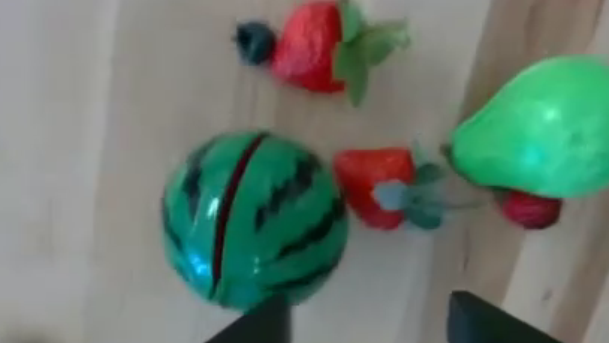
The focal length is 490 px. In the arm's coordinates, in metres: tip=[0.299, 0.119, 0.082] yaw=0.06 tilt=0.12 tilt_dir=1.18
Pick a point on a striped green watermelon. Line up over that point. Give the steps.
Striped green watermelon: at (253, 220)
Where the gripper would land: (348, 224)
Offset right in the image ~ -0.030 m
Offset up in the image ~ 0.017 m
Image right, in the arm's axes = (cos(yaw), sin(yaw)) = (cos(0.06), sin(0.06)) = (0.998, 0.060)
Image up, in the arm's axes = (-sin(yaw), cos(yaw)) = (-0.060, 0.998)
Move = offset right * image right + offset up * image up = -0.030 * (0.998, 0.060) + 0.017 * (-0.060, 0.998) = (-0.031, 0.015) m
New position = tip + move = (0.299, 0.119) + (-0.031, 0.015) = (0.268, 0.134) m
Distance to move = sqrt((-0.031)**2 + 0.015**2) = 0.034 m
Lined up to begin with (within 0.02 m)? 0.034 >= 0.02, so no
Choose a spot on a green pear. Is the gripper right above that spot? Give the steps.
Green pear: at (549, 128)
Where the gripper would land: (348, 224)
Offset right in the image ~ 0.064 m
Offset up in the image ~ 0.040 m
Image right, in the arm's axes = (cos(yaw), sin(yaw)) = (cos(0.06), sin(0.06)) = (0.998, 0.060)
Image up, in the arm's axes = (-sin(yaw), cos(yaw)) = (-0.060, 0.998)
Move = offset right * image right + offset up * image up = 0.064 * (0.998, 0.060) + 0.040 * (-0.060, 0.998) = (0.061, 0.044) m
New position = tip + move = (0.299, 0.119) + (0.061, 0.044) = (0.360, 0.163) m
Distance to move = sqrt(0.061**2 + 0.044**2) = 0.075 m
Lined up (within 0.02 m)? 0.075 >= 0.02, so no
